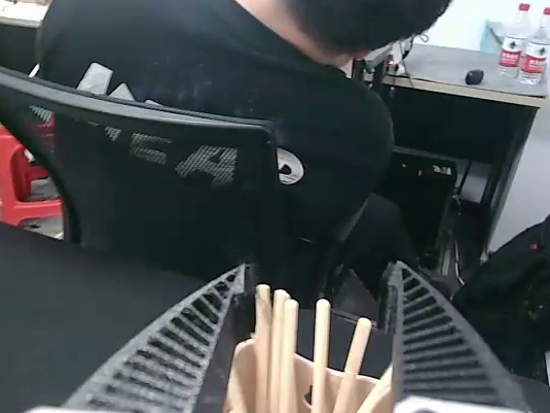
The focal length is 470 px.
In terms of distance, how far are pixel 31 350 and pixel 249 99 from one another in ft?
1.062

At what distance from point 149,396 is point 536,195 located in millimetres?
1359

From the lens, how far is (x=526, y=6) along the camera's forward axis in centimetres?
125.7

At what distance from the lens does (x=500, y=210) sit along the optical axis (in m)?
1.391

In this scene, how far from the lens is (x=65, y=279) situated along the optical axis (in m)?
0.467

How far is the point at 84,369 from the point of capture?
384 mm

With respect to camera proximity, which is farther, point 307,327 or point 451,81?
point 451,81

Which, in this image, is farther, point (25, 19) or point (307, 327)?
point (25, 19)

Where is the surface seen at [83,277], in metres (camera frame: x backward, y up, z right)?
(-0.470, -0.070, -0.189)

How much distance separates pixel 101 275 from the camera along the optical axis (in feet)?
1.554

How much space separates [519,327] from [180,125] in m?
0.810

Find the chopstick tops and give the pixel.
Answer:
(320, 363)

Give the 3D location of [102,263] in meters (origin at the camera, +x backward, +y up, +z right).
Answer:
(-0.488, -0.058, -0.177)

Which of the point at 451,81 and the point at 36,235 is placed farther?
the point at 451,81

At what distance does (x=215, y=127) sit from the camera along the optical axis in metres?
0.460

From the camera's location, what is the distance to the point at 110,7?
512 mm

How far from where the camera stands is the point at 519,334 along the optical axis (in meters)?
0.923

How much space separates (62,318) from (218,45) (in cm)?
31.7
